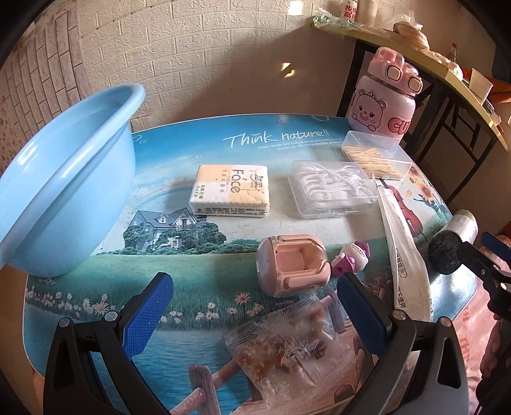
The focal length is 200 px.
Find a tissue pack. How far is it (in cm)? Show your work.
Position in the image: (232, 191)
Endpoints: (192, 189), (268, 191)
Size in pixels = √((268 - 192)² + (191 - 189)²) = 76 px
True size ≈ 6.1 cm
Depth = focal length · true size / size in pixels = 200 · 6.1 / 76 = 16.1 cm
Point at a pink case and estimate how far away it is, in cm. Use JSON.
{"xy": [294, 265], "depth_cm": 11.6}
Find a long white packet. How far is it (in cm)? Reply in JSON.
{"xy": [406, 255], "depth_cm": 13.1}
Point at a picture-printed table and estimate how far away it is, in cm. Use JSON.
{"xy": [198, 255], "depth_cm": 14.4}
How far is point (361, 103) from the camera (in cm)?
22.6
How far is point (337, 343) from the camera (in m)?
0.102
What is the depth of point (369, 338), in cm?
6.3
